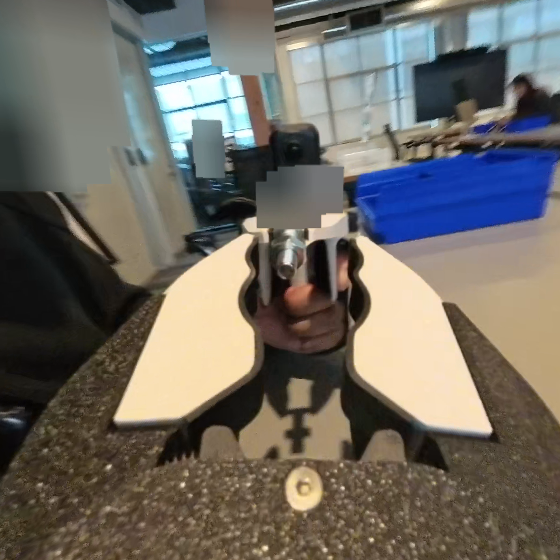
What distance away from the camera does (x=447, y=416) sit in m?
0.062

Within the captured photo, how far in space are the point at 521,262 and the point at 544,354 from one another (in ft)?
0.619

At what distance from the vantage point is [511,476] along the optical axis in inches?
2.10

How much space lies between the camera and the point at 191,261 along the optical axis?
11.563 feet

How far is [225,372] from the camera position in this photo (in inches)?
2.85

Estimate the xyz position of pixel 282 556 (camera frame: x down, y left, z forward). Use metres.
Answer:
(0.035, 0.000, 0.044)

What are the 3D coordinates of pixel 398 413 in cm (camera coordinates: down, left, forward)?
(2.6, -2.3, 6.4)

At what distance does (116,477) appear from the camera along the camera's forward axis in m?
0.057

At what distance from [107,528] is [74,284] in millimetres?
352

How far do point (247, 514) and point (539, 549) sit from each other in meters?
0.039

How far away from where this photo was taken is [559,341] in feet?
0.851

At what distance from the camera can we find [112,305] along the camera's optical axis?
40.8 centimetres

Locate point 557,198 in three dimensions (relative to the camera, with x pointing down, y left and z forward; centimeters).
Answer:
(-16.0, -54.0, 59.0)

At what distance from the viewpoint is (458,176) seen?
48.2 centimetres

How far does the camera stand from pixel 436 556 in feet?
0.142

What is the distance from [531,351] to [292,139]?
265mm
